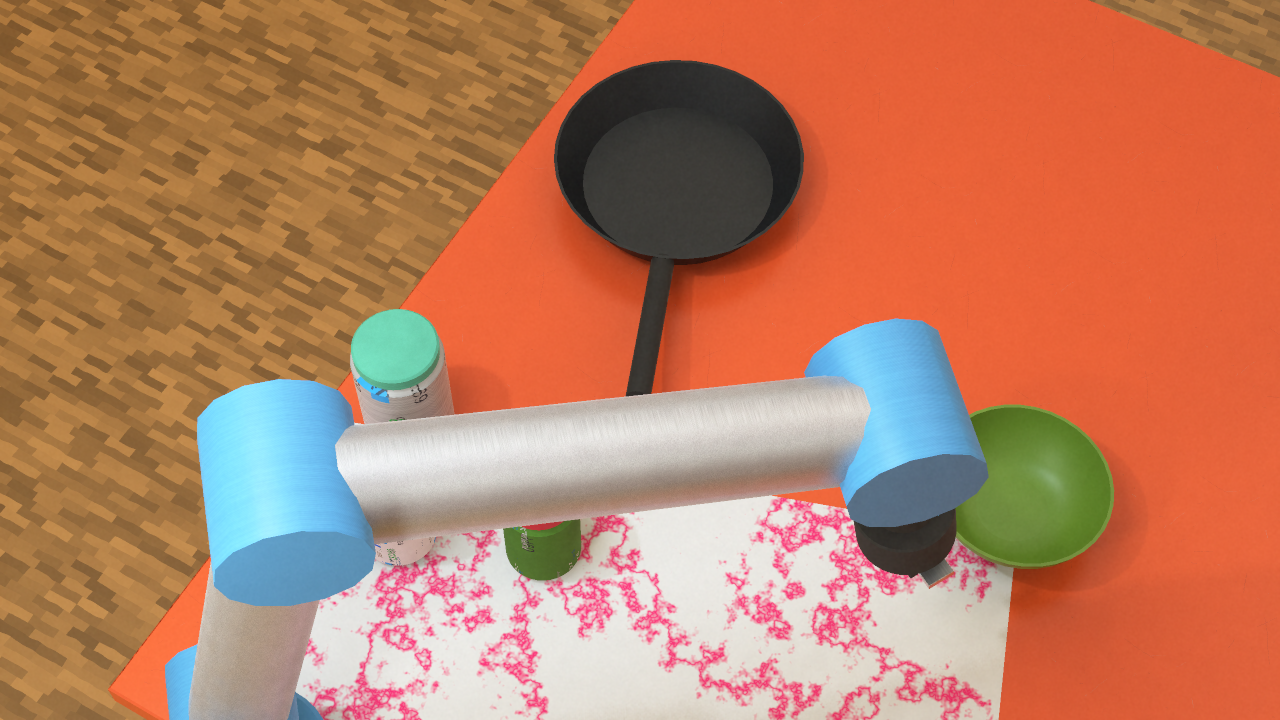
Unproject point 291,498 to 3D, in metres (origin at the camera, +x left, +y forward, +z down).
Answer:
(0.203, 1.084, 0.081)

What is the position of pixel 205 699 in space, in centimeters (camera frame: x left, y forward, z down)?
(30.8, 132.0, 24.1)

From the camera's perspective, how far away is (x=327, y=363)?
2802mm

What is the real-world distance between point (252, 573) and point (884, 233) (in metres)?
0.87

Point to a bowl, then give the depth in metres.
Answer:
[1035,489], 1.645 metres

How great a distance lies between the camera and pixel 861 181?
1.83 m

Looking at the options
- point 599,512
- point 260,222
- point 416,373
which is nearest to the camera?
point 599,512

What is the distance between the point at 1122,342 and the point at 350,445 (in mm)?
873

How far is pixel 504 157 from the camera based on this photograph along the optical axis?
3.01 m

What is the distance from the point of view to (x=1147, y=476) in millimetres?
1657

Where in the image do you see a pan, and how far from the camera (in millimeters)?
[676, 173], 1825 millimeters

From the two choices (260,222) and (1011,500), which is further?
(260,222)

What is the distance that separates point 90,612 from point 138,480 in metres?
0.21

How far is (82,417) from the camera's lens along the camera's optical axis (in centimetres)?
275.1

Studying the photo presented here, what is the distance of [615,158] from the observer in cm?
183.5

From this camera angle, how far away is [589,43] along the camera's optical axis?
313.4 cm

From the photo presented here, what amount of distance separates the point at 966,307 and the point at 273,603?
0.83m

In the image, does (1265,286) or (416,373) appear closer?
(416,373)

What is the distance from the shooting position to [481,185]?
2.98 m
